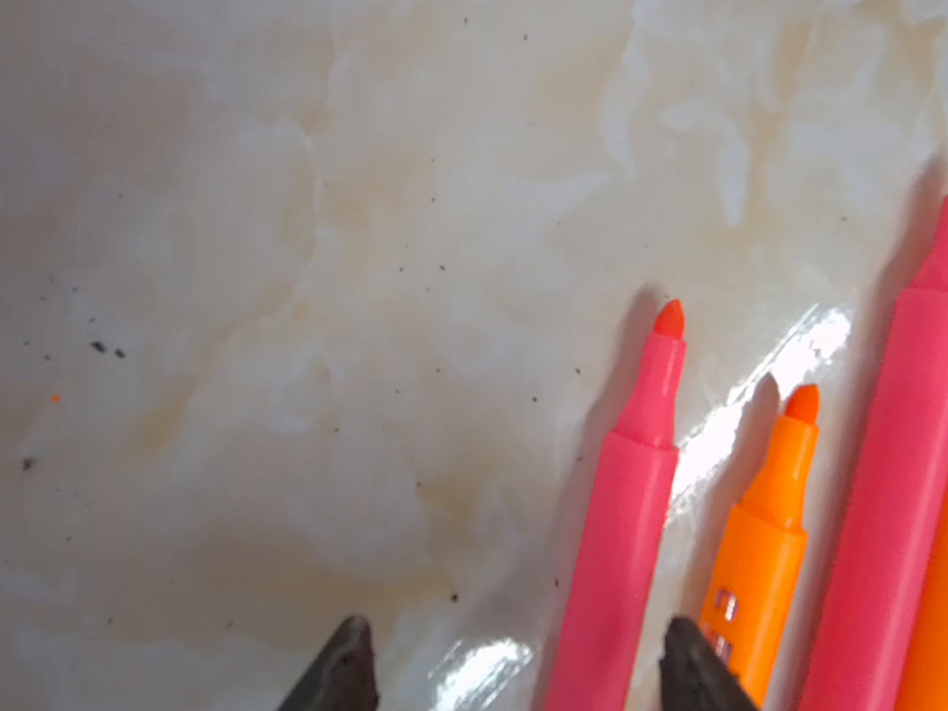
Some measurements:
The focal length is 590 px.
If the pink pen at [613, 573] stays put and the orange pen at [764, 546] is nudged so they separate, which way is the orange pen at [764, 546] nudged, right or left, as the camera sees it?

right

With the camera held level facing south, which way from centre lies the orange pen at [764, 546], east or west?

west

